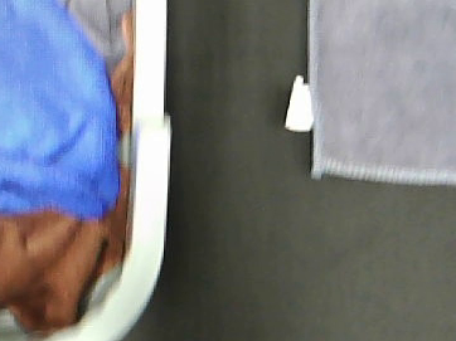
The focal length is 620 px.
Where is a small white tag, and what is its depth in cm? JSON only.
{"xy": [299, 112], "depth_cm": 38.7}
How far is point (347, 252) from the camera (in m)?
0.38
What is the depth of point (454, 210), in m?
0.39
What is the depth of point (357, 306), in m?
0.38
